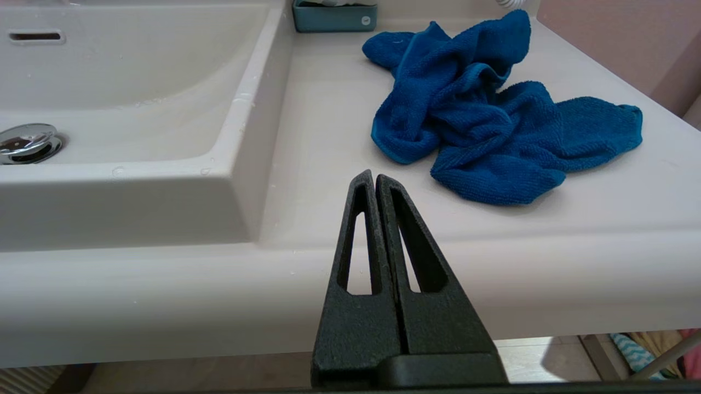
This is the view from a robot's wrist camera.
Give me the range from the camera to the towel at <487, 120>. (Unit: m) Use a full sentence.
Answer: The depth of the towel at <487, 120> is 0.255 m.
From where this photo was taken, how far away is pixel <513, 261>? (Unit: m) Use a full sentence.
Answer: The camera is separated from pixel <513, 261> by 0.207 m.
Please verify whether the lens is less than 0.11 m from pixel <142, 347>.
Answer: no
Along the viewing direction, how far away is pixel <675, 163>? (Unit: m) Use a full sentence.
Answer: The depth of pixel <675, 163> is 0.275 m.
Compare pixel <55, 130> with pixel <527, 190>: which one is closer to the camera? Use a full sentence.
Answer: From the camera's viewpoint, the closer of pixel <55, 130> and pixel <527, 190> is pixel <527, 190>.
